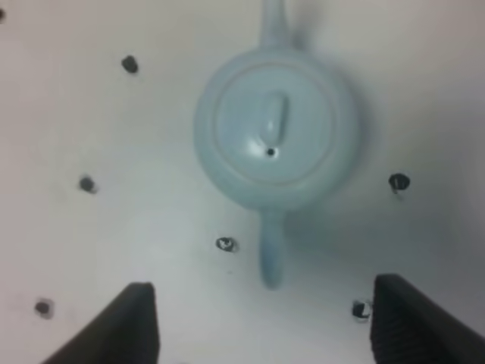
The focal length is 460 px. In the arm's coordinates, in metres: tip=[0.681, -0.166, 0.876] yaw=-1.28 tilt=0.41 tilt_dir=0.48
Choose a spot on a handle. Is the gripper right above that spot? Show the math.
Handle: pixel (271, 244)
Where the gripper would land: (269, 244)
Gap right in the image ≈ 0.001 m
Gap up in the image ≈ 0.000 m
Image right, in the arm's axes = (cos(yaw), sin(yaw)) = (cos(-1.28), sin(-1.28)) = (0.287, -0.958)
Image up, in the arm's axes = (-sin(yaw), cos(yaw)) = (0.958, 0.287)
Move = gap right × image right + gap up × image up = 0.001 × (0.287, -0.958) + 0.000 × (0.958, 0.287) = (0.000, -0.001) m
Target = tip + move = (0.681, -0.166) + (0.000, -0.001) = (0.681, -0.167) m
Length of the move = √(0.000² + (-0.001)²) = 0.001 m
Lined up (within 0.02 m)? 0.001 < 0.02, so yes
